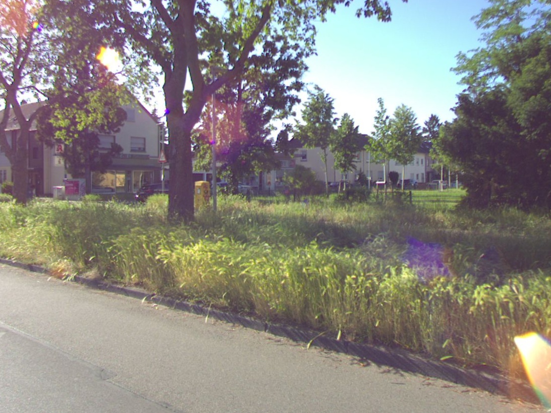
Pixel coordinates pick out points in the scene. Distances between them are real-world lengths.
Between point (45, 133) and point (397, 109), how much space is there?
90.4ft

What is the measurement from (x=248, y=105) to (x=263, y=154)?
93.8 inches

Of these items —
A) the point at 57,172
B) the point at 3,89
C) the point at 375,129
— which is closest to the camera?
the point at 3,89

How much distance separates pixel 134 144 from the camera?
157 feet

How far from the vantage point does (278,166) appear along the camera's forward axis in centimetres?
2319

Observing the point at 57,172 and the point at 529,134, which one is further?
the point at 57,172

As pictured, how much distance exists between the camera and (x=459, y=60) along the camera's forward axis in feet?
100

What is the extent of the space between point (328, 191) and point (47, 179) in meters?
34.3

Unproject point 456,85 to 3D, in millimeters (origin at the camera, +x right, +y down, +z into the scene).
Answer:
(10997, -7153, 30500)

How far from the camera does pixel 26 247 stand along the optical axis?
29.7 feet

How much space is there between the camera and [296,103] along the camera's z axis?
21746mm

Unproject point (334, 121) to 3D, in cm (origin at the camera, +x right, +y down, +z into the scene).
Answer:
(369, -519, 3152)

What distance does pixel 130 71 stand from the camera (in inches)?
763

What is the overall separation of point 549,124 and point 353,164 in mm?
23612

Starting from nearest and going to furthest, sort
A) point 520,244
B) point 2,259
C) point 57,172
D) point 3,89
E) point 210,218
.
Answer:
point 520,244
point 2,259
point 210,218
point 3,89
point 57,172

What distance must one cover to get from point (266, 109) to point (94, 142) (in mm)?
25207

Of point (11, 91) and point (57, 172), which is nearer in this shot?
point (11, 91)

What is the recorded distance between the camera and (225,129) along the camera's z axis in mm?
21850

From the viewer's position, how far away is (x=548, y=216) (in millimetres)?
14090

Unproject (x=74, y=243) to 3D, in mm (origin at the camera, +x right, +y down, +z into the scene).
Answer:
(-3510, 634, 8744)

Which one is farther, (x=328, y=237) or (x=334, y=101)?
(x=334, y=101)

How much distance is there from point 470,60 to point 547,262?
27.1 metres

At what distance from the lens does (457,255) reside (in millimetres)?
6462
